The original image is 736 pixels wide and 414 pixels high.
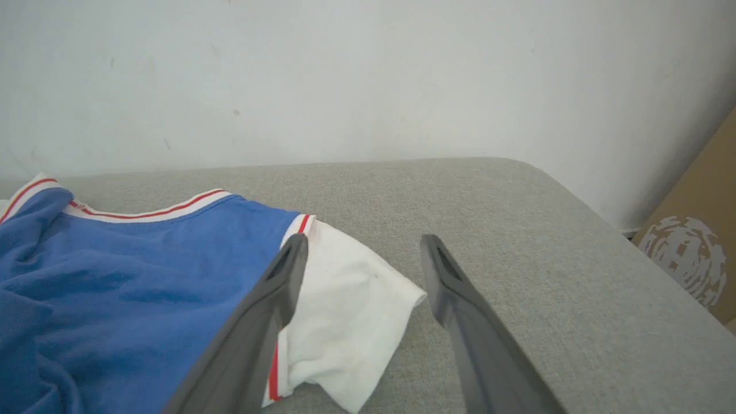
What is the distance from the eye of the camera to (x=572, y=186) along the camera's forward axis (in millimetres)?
622

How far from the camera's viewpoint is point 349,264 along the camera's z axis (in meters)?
0.201

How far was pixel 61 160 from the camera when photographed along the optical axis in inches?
18.13

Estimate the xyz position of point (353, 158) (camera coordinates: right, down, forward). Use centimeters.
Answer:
(-2.3, -8.6, 52.4)

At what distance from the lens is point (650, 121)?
0.541 metres

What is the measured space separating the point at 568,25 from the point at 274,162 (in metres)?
0.521

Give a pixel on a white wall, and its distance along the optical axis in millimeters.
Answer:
[345,74], 431 millimeters

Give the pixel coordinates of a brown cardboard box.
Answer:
(690,259)

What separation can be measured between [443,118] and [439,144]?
50mm

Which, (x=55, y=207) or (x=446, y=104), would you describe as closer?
(x=55, y=207)

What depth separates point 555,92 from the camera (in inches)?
19.10

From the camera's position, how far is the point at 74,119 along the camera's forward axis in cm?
42.2

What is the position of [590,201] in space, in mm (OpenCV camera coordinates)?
(535, -11, 662)

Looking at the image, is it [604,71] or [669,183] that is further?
[669,183]

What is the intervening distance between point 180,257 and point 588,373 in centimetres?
30.2

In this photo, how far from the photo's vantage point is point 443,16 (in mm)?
397

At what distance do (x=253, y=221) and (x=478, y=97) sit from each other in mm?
413

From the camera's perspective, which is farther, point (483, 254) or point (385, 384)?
point (483, 254)

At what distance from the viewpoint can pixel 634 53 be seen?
45.4 cm
